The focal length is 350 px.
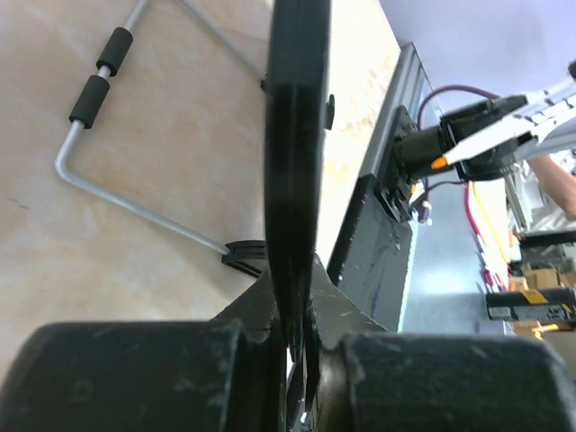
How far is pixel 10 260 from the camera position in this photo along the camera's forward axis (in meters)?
0.14

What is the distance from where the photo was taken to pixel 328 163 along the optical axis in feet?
1.14

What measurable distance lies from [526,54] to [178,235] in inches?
28.26

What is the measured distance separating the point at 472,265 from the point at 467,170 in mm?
358

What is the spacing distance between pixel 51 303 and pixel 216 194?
0.11 m

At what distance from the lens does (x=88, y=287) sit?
0.524ft

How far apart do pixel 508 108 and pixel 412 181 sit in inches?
5.50

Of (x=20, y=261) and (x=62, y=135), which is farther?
(x=62, y=135)

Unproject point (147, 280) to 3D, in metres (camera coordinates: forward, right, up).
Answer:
(0.181, -0.075, -0.033)

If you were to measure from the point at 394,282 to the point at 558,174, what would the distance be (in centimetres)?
117.5

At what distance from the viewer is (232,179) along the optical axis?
0.24 m

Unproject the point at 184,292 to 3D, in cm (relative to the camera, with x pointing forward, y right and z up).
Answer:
(19.7, -6.0, -4.2)

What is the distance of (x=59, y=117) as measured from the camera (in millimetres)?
163

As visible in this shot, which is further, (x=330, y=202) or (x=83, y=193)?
(x=330, y=202)

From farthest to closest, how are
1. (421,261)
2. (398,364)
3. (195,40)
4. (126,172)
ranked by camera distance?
(421,261), (195,40), (126,172), (398,364)

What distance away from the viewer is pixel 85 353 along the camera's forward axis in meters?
0.03

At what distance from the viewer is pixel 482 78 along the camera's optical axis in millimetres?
686

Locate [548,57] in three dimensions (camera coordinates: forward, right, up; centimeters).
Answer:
(62.4, 45.9, 28.6)

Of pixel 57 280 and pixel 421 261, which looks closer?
pixel 57 280

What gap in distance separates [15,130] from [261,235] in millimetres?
151

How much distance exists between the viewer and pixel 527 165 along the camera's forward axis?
4.285ft

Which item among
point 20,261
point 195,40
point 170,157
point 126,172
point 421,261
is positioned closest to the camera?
point 20,261

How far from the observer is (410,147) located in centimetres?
45.2
